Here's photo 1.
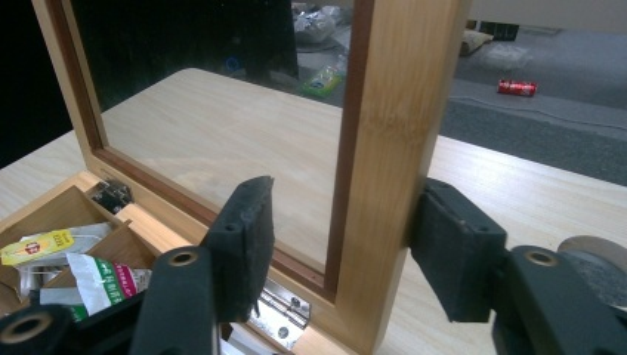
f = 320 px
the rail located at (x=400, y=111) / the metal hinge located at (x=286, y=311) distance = 0.097 metres
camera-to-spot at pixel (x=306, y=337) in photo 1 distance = 0.127 metres
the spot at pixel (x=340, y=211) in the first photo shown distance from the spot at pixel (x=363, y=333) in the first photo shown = 0.049 metres
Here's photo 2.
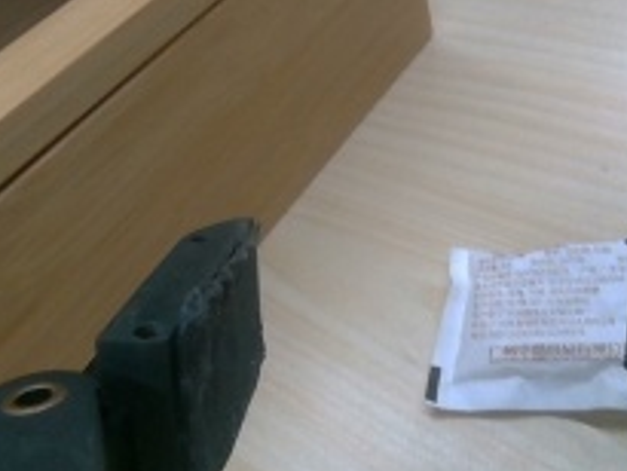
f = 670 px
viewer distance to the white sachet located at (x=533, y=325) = 0.163 metres
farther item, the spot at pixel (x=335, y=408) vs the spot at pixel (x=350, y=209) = The spot at pixel (x=350, y=209)
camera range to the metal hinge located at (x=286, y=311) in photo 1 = 0.135 metres
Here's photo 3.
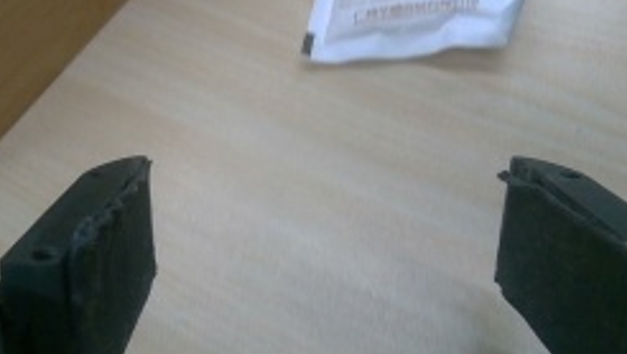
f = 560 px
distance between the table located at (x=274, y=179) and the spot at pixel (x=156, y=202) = 0.033 metres
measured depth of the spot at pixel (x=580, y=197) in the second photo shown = 0.198 metres
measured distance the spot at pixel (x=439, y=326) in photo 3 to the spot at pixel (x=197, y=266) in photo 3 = 0.060 metres
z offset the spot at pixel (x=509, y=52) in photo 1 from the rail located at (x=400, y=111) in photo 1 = 1.539 metres
